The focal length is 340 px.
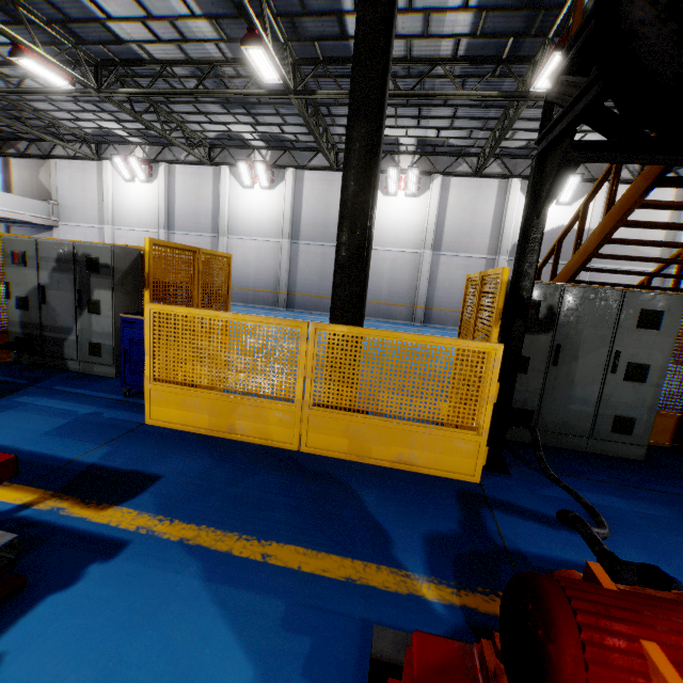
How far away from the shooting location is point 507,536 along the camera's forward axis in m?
2.86

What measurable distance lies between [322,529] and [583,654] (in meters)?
2.24

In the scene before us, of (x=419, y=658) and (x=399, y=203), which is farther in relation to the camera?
(x=399, y=203)

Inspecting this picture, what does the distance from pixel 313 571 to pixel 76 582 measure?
1.45 meters

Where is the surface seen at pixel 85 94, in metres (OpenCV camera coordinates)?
(-9.64, -9.32, 12.88)

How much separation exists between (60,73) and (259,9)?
719 centimetres

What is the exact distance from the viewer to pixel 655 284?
675 inches

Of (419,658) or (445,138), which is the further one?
(445,138)

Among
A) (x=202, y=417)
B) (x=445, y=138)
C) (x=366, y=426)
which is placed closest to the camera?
(x=366, y=426)

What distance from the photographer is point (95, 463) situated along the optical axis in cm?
331

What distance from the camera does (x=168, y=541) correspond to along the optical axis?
8.07 feet

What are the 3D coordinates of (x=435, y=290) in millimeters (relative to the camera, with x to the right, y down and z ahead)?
(5268, -2827, 19047)

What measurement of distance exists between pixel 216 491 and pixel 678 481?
5.24 m

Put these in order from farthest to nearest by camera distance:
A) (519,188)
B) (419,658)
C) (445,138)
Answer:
(519,188), (445,138), (419,658)

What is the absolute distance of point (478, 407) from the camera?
139 inches

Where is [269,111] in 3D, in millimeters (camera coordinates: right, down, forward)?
(-3232, -10317, 15320)

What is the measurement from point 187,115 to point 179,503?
19.4 meters

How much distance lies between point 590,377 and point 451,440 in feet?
7.65

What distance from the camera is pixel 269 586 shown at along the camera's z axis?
218 cm

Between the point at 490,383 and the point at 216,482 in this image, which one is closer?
the point at 216,482

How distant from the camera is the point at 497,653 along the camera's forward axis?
1142mm

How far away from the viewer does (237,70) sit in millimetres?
12398

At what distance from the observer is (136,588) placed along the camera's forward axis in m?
2.08
